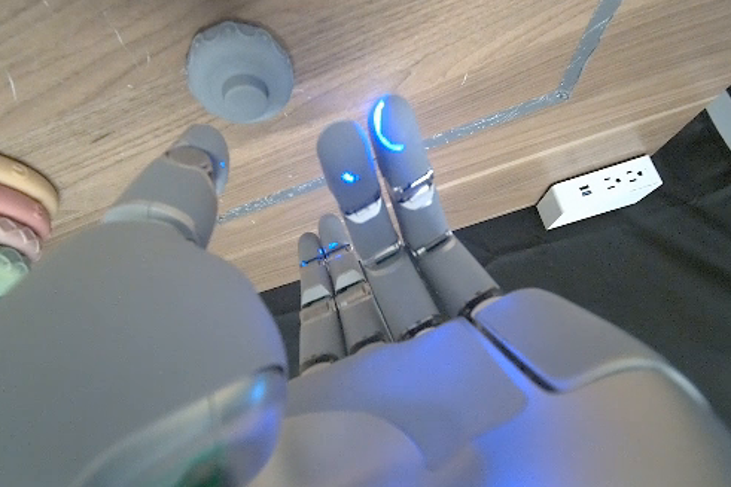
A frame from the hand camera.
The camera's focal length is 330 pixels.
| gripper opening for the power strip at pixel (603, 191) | 6.5 cm |
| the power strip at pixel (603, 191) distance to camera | 47.1 cm |
